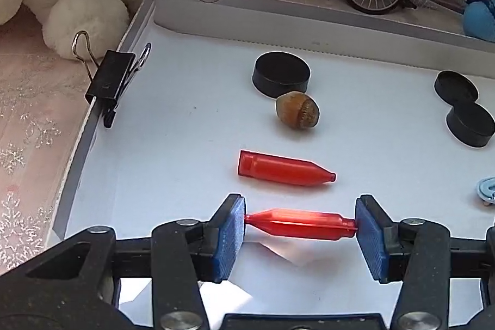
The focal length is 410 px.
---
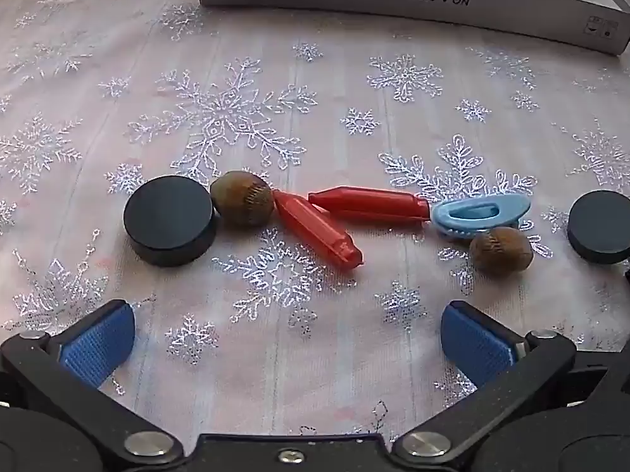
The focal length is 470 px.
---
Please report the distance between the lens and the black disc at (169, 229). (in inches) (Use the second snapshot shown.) 6
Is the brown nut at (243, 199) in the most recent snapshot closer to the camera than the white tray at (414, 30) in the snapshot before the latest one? yes
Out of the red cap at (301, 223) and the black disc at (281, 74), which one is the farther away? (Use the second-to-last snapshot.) black disc
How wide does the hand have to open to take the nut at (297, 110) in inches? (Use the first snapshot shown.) 1
